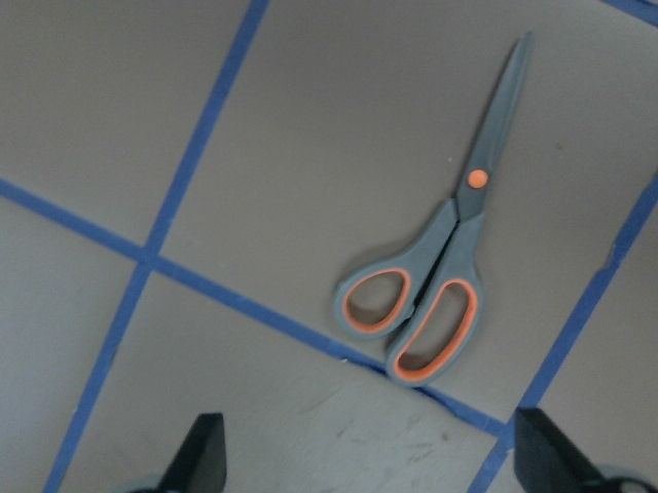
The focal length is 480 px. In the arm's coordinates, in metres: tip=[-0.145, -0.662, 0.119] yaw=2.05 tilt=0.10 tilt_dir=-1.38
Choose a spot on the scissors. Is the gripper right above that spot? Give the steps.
Scissors: at (437, 262)
Going straight down, the gripper lands at: (373, 332)
Error right in the image ≈ 0.036 m
Error up in the image ≈ 0.040 m
Image right, in the arm's axes = (cos(yaw), sin(yaw)) = (cos(2.05), sin(2.05)) = (-0.461, 0.887)
Image up, in the arm's axes = (-sin(yaw), cos(yaw)) = (-0.887, -0.461)
Move = error right · image right + error up · image up = 0.036 · (-0.461, 0.887) + 0.040 · (-0.887, -0.461) = (-0.052, 0.013) m
Target = tip + move = (-0.145, -0.662) + (-0.052, 0.013) = (-0.197, -0.649) m
Distance to move = √((-0.052)² + 0.013²) = 0.054 m
Lined up (within 0.02 m)? 0.054 ≥ 0.02, so no
